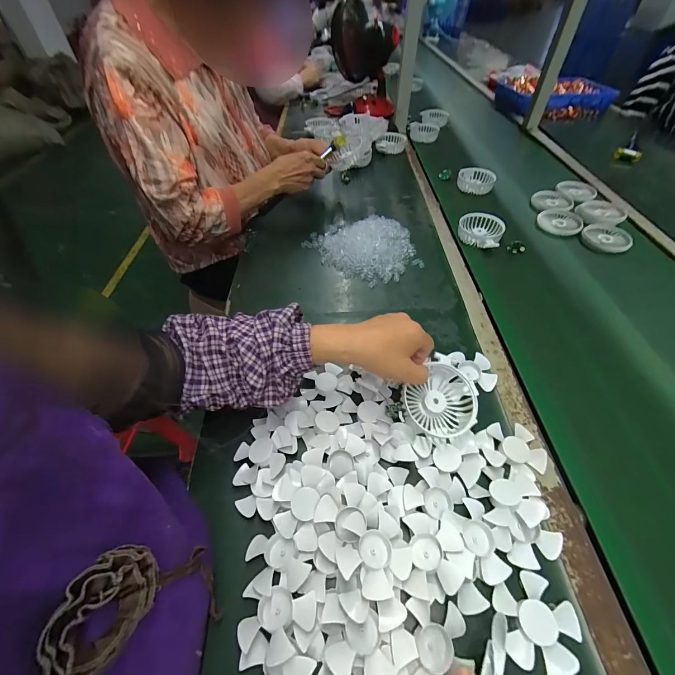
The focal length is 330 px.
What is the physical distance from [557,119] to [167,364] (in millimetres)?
1703

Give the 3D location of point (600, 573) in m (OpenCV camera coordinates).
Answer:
(0.264, 0.237, 0.329)

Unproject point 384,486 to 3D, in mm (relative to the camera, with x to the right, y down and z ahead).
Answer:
(51, 164, 362)

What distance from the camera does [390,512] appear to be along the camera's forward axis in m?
0.343

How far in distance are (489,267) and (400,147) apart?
0.602 m

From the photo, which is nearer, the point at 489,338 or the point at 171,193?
the point at 489,338

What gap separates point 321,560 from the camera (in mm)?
326

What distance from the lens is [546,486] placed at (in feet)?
1.245

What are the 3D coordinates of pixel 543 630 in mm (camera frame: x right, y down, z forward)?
(184, 263, 294)

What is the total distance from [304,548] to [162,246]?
0.800 meters

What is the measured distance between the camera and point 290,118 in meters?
1.442

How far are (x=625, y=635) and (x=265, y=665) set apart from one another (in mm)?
325

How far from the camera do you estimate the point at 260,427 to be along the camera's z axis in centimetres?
42.0

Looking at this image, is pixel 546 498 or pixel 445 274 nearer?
pixel 546 498

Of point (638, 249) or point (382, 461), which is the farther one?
point (638, 249)

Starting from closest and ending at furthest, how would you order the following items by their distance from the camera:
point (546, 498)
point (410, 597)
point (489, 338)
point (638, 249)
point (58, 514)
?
1. point (58, 514)
2. point (410, 597)
3. point (546, 498)
4. point (489, 338)
5. point (638, 249)

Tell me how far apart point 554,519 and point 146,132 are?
2.671 feet

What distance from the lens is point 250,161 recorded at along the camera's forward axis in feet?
2.500

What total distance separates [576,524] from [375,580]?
23.5 cm

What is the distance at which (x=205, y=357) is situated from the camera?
35.6 cm

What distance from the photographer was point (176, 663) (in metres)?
0.265

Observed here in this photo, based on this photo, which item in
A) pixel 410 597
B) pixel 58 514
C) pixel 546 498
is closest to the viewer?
pixel 58 514

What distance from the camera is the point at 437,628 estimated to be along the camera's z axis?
11.53 inches
